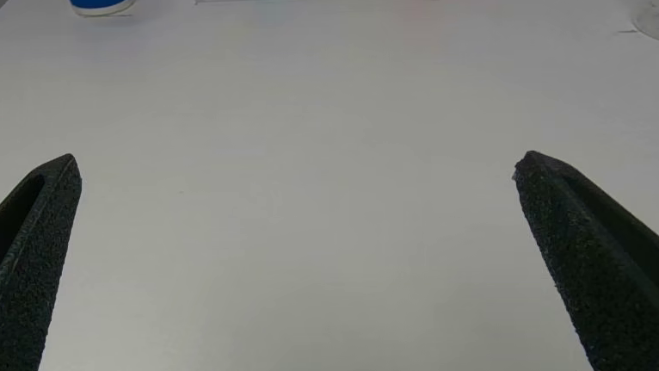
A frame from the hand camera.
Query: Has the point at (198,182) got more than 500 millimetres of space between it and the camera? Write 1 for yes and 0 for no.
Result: 0
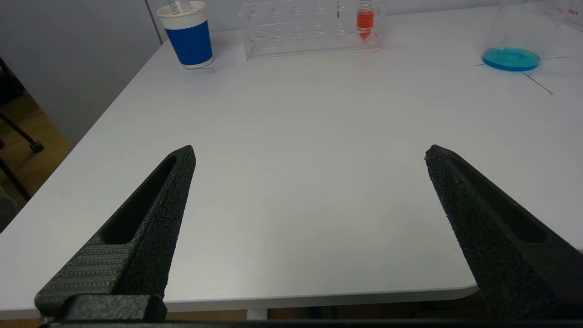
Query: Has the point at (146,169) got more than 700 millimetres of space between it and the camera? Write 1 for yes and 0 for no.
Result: 0
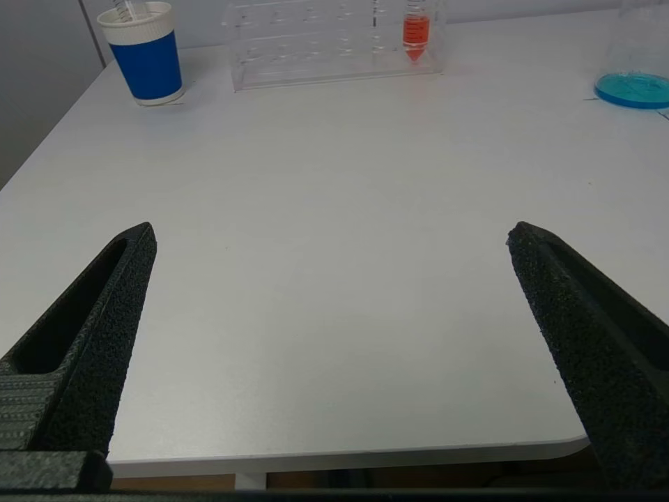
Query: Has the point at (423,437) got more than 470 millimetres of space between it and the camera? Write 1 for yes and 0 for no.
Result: 0
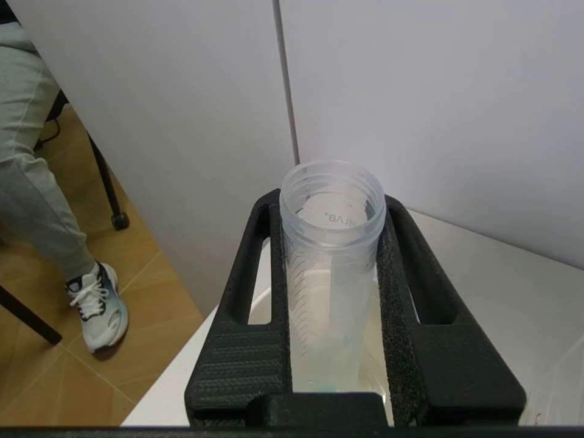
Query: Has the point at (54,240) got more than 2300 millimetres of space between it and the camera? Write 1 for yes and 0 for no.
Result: 0
